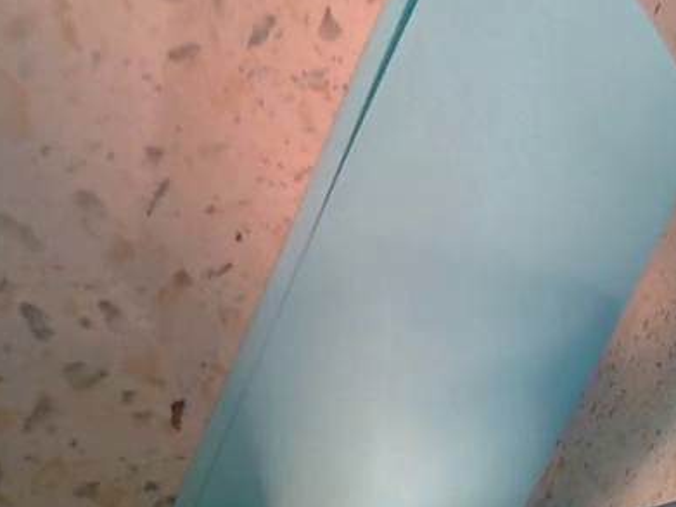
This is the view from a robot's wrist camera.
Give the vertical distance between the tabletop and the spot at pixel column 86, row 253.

0.000 m

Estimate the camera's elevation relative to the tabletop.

0.053 m

